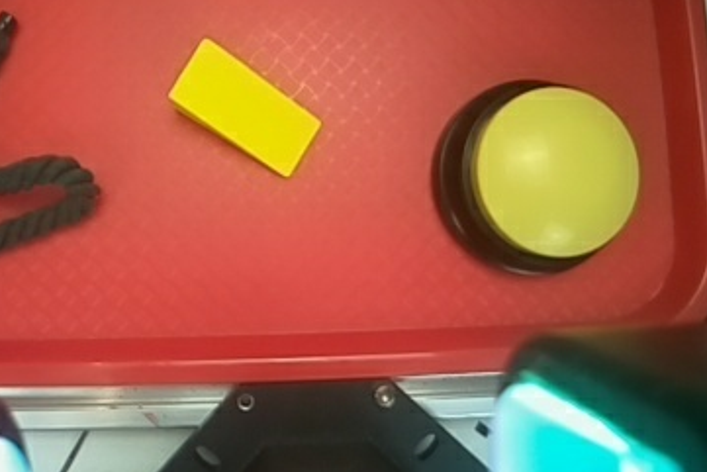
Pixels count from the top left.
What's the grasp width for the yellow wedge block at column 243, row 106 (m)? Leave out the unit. 0.032
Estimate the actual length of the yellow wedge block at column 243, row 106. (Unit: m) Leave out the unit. 0.063
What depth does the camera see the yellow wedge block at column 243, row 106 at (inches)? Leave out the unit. 11.0
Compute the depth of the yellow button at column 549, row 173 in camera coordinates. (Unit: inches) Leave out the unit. 10.1
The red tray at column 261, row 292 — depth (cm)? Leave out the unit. 28.8
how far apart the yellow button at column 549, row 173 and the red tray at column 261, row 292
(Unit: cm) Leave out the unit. 13.1
